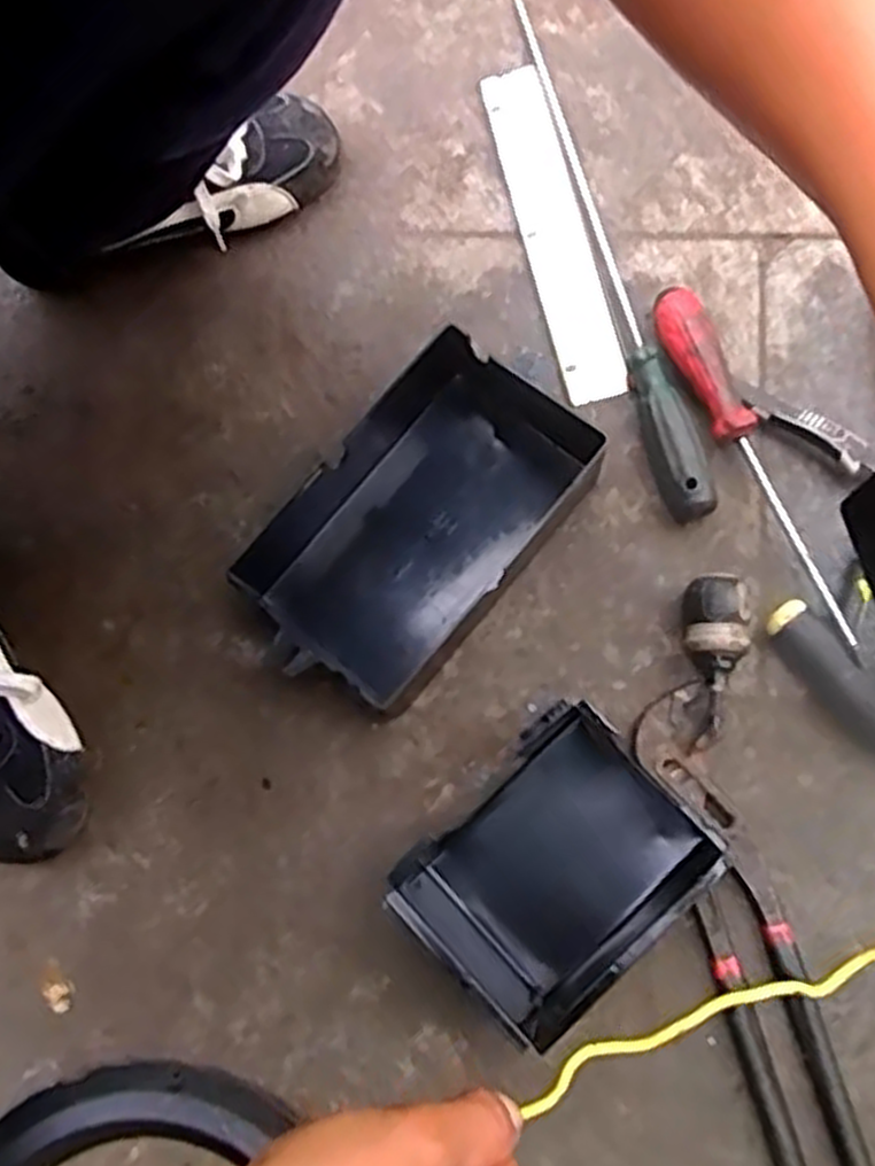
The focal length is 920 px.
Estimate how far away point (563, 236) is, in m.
0.617
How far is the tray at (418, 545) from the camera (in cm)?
56.0
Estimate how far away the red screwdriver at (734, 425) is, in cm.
56.2
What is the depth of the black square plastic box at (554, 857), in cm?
50.2
